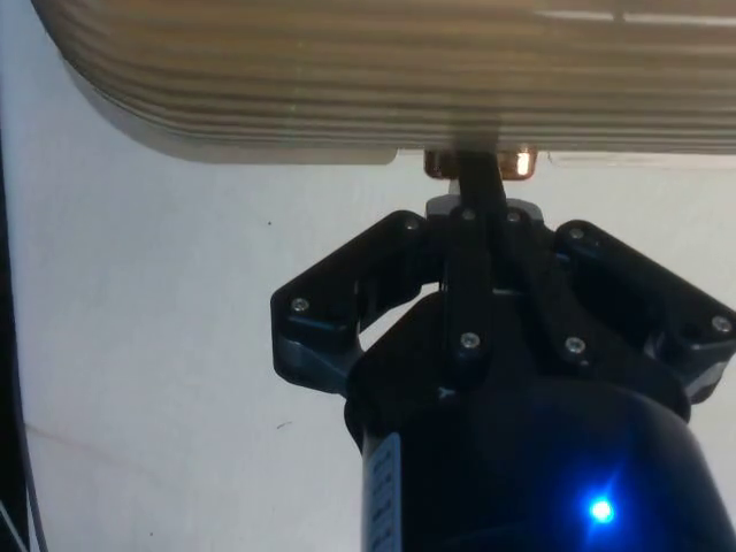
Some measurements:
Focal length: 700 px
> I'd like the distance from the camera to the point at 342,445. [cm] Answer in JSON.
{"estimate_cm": 65.9}
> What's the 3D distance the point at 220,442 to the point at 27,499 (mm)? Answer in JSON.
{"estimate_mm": 208}
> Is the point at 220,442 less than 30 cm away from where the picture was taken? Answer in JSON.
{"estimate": false}
